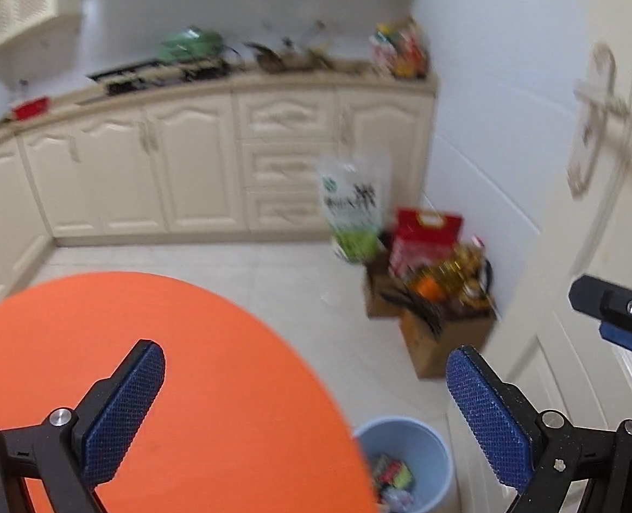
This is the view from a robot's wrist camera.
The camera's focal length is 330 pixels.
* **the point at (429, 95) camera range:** 1.31 m
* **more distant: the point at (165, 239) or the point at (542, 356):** the point at (165, 239)
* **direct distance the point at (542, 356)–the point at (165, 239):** 1.67 m
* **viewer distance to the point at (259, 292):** 1.43 m
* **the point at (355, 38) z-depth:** 1.59 m
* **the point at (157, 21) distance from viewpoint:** 1.46 m
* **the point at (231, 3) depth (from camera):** 1.46 m
